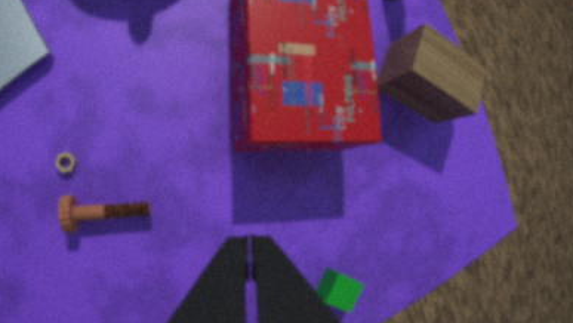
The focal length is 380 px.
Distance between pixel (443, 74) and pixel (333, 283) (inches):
5
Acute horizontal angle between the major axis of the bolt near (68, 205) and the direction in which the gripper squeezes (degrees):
3
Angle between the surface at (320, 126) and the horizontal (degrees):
0
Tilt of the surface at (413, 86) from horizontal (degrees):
90
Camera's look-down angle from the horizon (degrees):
73
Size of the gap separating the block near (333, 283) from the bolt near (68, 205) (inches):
4
